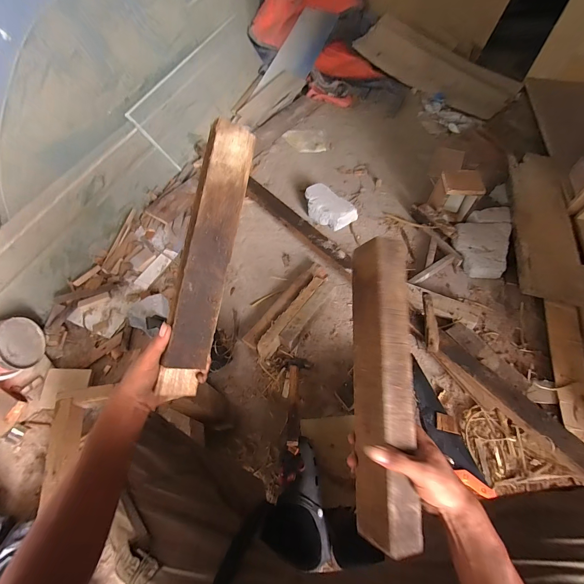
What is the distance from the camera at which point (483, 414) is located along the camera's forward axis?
2.574 feet

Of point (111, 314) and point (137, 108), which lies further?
point (137, 108)

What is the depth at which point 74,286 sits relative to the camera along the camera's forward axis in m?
1.023

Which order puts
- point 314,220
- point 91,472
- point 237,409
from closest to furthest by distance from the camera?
point 91,472, point 237,409, point 314,220

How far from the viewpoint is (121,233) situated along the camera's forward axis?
1.141 m

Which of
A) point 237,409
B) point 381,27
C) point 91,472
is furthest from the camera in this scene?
point 381,27

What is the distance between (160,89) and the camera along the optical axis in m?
1.340

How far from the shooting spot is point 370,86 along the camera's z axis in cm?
166.6

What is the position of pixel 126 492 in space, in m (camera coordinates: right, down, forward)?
(-0.263, 0.319, 0.453)

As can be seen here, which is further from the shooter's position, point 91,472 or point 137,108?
point 137,108

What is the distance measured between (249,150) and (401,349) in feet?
1.087

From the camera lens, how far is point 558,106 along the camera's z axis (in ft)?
4.636

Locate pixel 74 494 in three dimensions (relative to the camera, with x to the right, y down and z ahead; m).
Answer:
(-0.246, 0.230, 0.322)

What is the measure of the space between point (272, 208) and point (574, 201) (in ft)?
3.475

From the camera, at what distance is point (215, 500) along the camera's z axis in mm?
463

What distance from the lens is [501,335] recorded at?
0.914 metres

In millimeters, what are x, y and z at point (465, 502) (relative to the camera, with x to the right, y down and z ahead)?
(192, 235, 322)

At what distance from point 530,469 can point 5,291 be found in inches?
61.35

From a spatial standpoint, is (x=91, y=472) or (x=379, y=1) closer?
(x=91, y=472)

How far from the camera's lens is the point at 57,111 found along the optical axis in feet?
3.359

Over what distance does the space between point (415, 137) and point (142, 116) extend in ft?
4.079

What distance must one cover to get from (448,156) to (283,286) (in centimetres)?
100.7

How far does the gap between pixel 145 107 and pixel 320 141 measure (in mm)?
773
